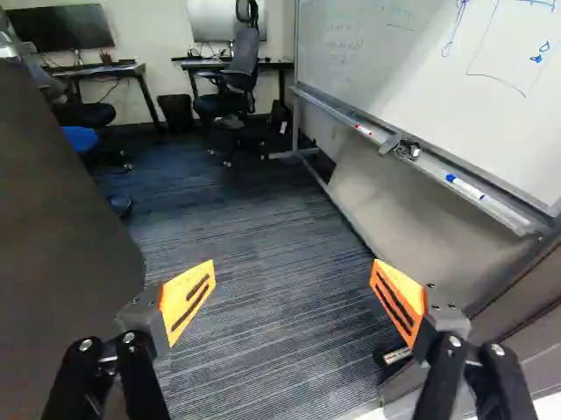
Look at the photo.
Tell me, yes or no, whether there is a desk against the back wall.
Yes, there is a desk against the back wall.
How far from the camera would you say the point seen at (421, 79) is? No need to be exact.
approximately 0.71 meters
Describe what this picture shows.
A two-fingered gripper with orange tips is held above a dark striped carpet in an office with desks, monitors, chairs and a large whiteboard with markers on its ledge.
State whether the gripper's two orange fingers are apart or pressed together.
The two orange fingers are apart.
